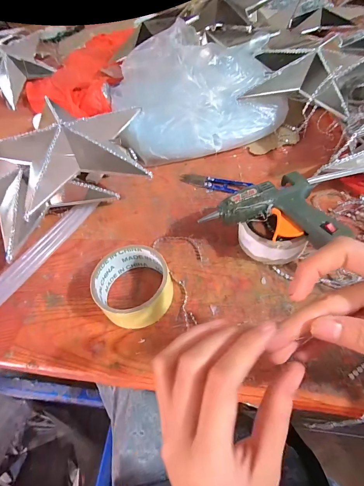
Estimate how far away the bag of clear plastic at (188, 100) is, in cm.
47.9
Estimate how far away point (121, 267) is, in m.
0.289
